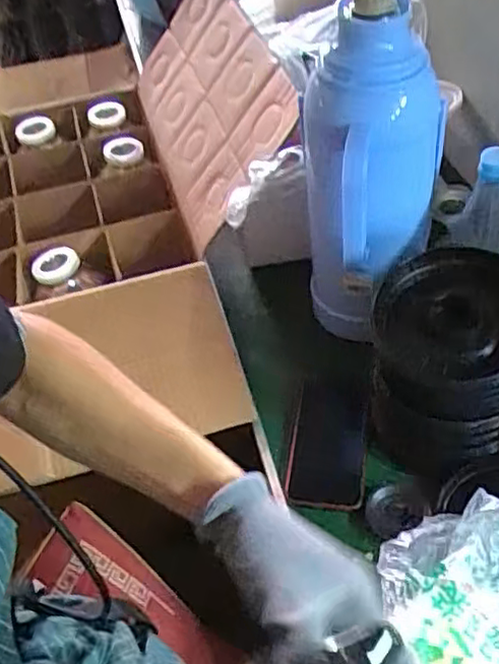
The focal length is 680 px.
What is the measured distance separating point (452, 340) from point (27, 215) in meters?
0.630

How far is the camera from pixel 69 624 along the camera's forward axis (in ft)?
1.730

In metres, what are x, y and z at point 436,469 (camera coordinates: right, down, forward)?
(0.186, 0.137, 0.669)

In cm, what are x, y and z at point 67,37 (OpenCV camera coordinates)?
(-60.4, -98.1, 229.0)

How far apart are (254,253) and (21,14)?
1.916 meters

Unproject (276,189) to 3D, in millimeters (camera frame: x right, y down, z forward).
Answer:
(32, -164, 785)

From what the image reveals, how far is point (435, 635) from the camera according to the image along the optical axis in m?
0.485

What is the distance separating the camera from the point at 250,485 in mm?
418

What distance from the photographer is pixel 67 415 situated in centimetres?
45.7

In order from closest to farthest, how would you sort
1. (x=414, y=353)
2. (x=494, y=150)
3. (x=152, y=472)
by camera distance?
(x=152, y=472) < (x=414, y=353) < (x=494, y=150)

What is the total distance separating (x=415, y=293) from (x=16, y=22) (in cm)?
225.7

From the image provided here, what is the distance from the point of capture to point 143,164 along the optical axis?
3.202 feet

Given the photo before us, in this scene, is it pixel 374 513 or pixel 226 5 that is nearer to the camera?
pixel 374 513

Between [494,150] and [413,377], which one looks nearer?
[413,377]

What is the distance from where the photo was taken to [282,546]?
399 millimetres

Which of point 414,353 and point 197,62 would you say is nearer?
point 414,353

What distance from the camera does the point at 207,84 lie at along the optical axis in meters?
0.897

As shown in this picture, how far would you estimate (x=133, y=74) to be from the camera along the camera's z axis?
1.416m

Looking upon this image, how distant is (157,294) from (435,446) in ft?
1.172

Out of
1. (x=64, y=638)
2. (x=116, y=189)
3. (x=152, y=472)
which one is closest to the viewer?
(x=152, y=472)

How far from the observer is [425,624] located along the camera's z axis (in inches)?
19.30

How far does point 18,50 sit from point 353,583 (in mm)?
2341

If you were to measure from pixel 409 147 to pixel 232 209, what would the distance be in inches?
8.77
